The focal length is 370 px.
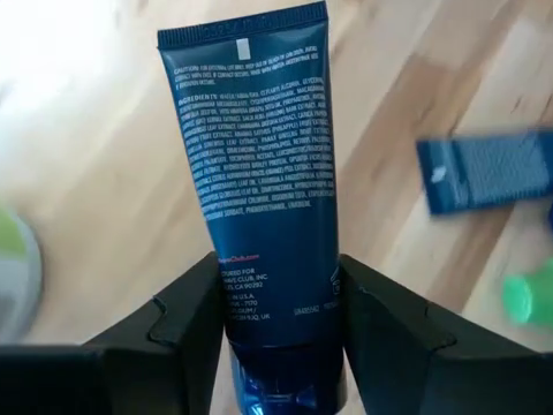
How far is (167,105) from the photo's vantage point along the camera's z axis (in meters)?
0.23

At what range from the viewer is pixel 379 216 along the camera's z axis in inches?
8.19

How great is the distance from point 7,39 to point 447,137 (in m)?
0.30

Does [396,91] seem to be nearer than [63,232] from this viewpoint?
No

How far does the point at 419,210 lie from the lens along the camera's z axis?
20.8cm

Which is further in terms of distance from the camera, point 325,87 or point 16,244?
point 16,244

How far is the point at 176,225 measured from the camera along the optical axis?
20.9 cm

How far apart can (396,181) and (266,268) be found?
0.15 metres

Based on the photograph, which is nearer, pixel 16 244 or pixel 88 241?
pixel 16 244

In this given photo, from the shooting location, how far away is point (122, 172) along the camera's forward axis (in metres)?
0.22

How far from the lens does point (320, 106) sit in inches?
3.45

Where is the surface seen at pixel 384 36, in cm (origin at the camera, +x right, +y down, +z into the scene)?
(6.7, -10.7, 24.1)

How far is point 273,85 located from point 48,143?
20.3cm

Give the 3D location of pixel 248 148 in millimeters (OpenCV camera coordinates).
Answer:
(-7, -14, 86)

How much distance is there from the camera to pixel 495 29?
0.24 meters

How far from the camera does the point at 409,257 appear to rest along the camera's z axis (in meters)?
0.20

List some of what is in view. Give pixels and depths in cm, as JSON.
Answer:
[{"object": "dark blue tube", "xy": [258, 173], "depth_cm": 8.6}]
